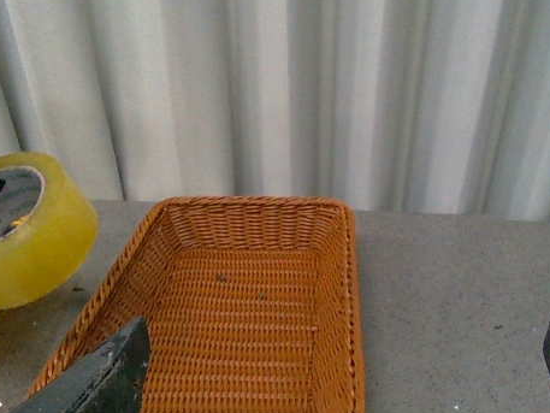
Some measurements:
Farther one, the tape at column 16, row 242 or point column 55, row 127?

point column 55, row 127

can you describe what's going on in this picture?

a brown woven basket sits empty on a grey speckled surface, with a roll of yellow tape at the left edge. pale curtains hang across the background, and dark gripper parts poke in at the lower left and right edges.

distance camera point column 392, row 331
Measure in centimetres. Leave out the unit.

48.7

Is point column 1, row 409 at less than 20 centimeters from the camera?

No.

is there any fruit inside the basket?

no, there isn't any fruit in it.

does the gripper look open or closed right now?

it looks open, with its dark fingers spread wide apart.

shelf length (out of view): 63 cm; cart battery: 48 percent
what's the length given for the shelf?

the shelf's length is given as 63 cm.

